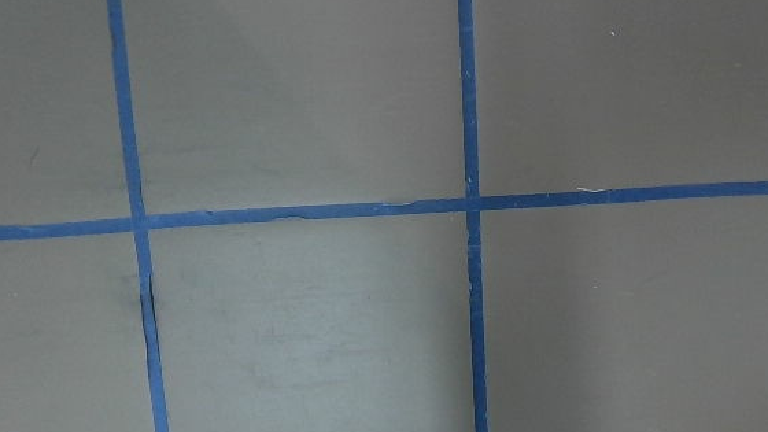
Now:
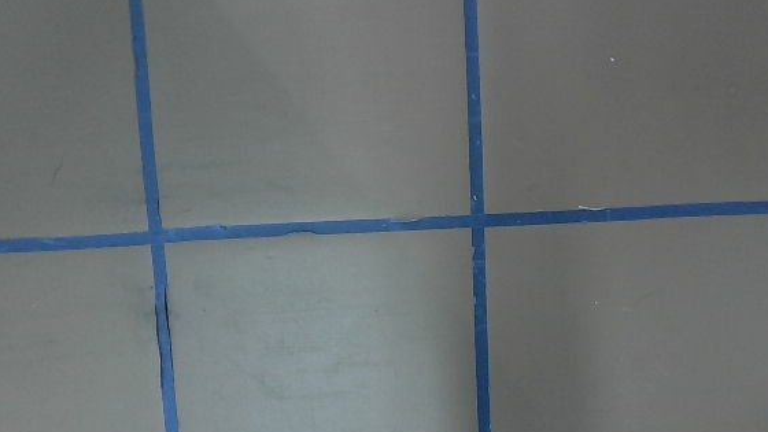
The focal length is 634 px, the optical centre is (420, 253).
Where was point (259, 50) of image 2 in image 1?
[243, 26]
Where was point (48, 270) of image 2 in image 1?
[28, 259]
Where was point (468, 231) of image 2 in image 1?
[463, 214]
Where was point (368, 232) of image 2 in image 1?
[359, 216]
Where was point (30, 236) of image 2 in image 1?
[9, 224]
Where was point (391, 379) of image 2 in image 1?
[385, 367]
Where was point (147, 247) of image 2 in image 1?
[130, 234]
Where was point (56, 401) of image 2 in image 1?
[41, 392]
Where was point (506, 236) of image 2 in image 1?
[503, 219]
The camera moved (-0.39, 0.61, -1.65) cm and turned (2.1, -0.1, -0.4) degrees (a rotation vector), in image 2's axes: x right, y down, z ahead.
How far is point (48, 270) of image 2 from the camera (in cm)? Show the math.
Match in image 1: (28, 259)
Lens distortion: small
Without the rotation = (28, 259) rotated by (-2.1, 0.1, 0.4) degrees = (29, 280)
Shift in x = 29 - 48 = -19 px
Pixels from centre = 29 - 420 = -391 px
Depth = (focal length × move right - pixels from centre × move ahead) / shift = (634 × (-0.39) - (-391) × (-1.65)) / (-19) = (-247.26 - 645.15) / (-19) = -892.41 / (-19) = 47.0 cm
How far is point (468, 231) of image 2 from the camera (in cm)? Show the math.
Match in image 1: (463, 214)
Lens distortion: small
Without the rotation = (463, 214) rotated by (-2.1, 0.1, 0.4) degrees = (464, 238)
Shift in y = 238 - 231 = 7 px, too small to triangulate
Depth by eye ≈ 47.7 cm
